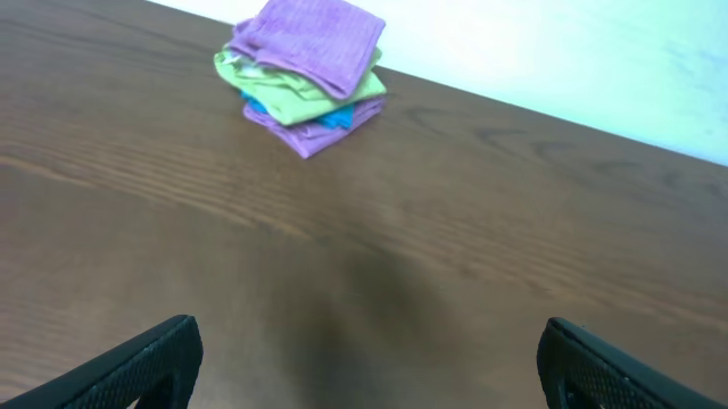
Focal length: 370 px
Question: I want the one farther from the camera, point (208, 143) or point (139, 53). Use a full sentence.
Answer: Of point (208, 143) and point (139, 53), the more distant from the viewpoint is point (139, 53).

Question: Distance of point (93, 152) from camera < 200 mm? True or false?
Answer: False

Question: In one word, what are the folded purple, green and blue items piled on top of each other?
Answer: Cloths

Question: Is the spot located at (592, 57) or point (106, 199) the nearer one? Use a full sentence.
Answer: In the depth comparison of the spot located at (592, 57) and point (106, 199), the closer one is point (106, 199).

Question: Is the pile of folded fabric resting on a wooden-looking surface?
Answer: Yes, it is.

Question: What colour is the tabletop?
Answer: The tabletop is dark brown.

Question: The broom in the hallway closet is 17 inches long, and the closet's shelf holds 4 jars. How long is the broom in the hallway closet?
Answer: 17 inches

